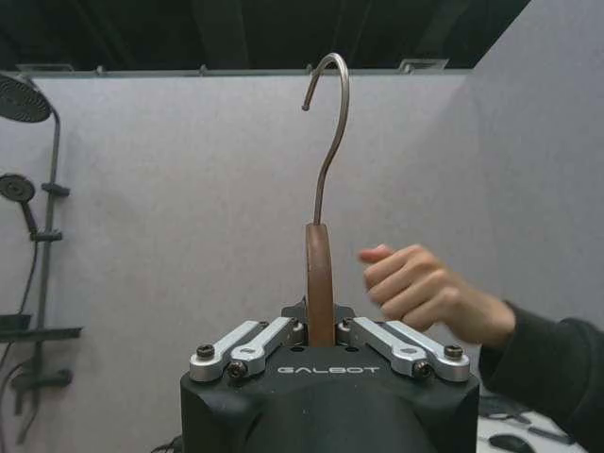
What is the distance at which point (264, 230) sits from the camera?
1506 millimetres

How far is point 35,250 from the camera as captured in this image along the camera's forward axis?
1.405 meters

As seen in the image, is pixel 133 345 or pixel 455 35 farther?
pixel 455 35

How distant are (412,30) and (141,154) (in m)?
3.485

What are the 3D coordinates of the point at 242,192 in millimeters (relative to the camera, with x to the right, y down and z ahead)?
(-231, -150, 1532)

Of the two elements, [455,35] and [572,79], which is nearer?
[572,79]

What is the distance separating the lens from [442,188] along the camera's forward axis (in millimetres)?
1595

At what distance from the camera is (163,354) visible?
4.547ft

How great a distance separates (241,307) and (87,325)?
58.3cm

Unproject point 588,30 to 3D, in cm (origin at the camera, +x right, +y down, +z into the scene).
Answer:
(85.9, -58.5, 108.7)

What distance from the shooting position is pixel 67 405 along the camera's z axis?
132.7cm

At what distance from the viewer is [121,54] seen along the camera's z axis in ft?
12.335

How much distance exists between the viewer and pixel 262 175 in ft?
5.096

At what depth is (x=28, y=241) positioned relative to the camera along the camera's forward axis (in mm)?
1437

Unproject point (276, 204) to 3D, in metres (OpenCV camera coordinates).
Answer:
(-0.090, -0.099, 1.531)

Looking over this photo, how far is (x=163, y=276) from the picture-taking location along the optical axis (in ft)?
4.736

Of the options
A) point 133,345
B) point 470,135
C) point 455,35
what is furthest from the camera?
point 455,35

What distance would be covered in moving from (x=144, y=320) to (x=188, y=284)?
209 mm

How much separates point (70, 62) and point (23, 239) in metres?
3.110

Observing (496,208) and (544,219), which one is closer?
(544,219)

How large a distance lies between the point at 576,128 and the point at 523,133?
246mm

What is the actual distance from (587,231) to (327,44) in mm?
3629

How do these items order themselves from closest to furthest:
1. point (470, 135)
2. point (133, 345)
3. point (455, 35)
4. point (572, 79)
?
point (572, 79), point (133, 345), point (470, 135), point (455, 35)
